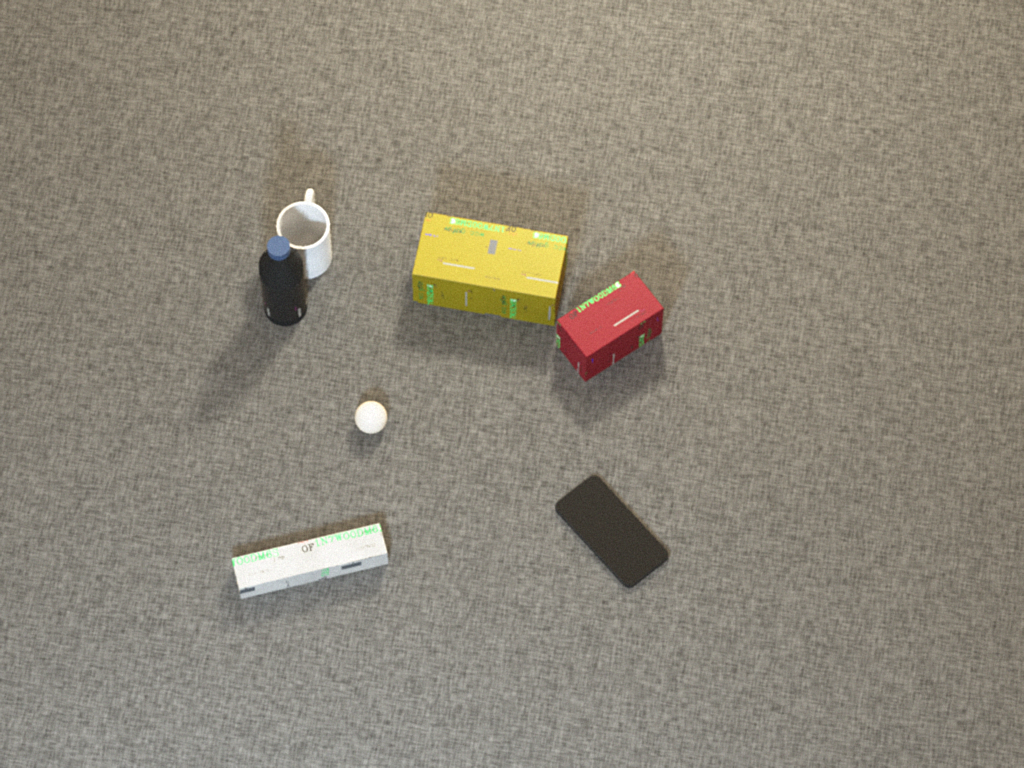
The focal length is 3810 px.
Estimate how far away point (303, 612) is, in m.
4.98
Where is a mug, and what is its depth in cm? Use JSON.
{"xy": [307, 234], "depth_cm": 520.9}
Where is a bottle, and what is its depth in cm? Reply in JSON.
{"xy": [282, 283], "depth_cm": 503.8}
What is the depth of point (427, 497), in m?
5.05
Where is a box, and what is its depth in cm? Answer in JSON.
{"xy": [490, 268], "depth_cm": 509.7}
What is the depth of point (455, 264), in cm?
509.9
